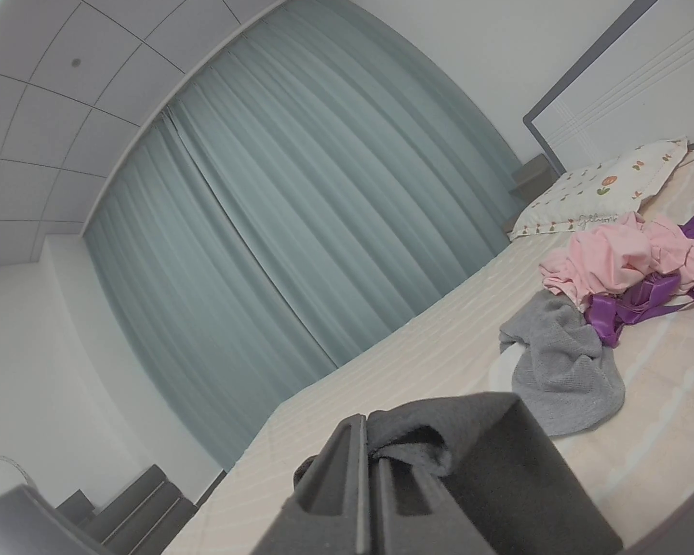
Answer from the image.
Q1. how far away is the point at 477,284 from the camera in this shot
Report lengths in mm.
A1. 911 millimetres

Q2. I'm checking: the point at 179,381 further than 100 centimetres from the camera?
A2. yes

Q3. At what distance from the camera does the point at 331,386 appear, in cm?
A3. 100.9 centimetres

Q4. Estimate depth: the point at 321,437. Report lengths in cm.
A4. 62.0 centimetres

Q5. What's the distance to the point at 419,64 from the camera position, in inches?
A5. 51.6 inches

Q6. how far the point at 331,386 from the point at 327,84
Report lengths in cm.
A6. 178.5 centimetres

